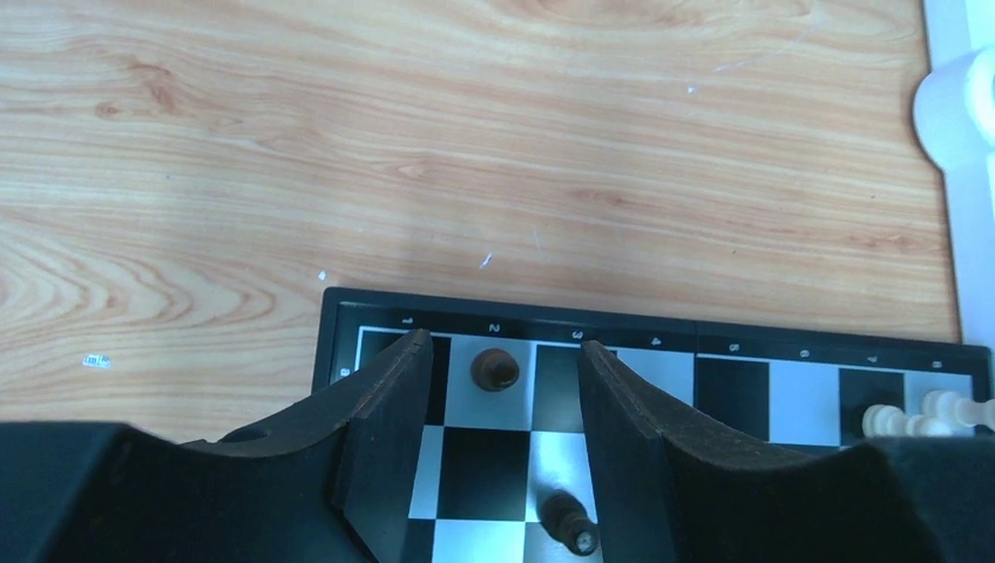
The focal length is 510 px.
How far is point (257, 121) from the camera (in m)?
0.199
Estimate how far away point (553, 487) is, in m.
0.182
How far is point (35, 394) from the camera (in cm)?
17.5
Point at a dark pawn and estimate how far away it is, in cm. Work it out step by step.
Position in the image: (495, 366)
Endpoints: (479, 386), (510, 355)
Span in the image = √((510 - 479)² + (386 - 355)²) = 44 px
Physical span ≈ 1.5 cm
Depth = focal length · physical span / span in the image = 510 · 1.5 / 44 = 17.4 cm
